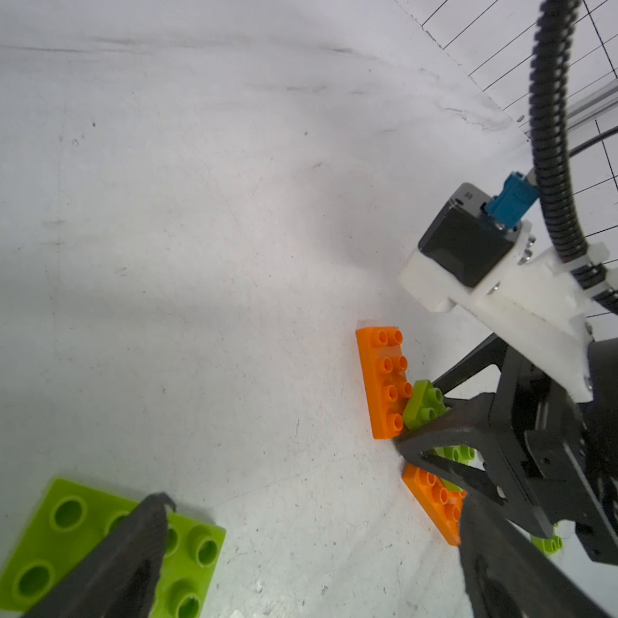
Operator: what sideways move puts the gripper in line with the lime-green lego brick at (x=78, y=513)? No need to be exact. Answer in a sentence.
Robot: I'd say 0.07 metres left.
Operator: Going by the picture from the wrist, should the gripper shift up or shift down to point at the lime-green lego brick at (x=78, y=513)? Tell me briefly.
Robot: Down, in the camera frame.
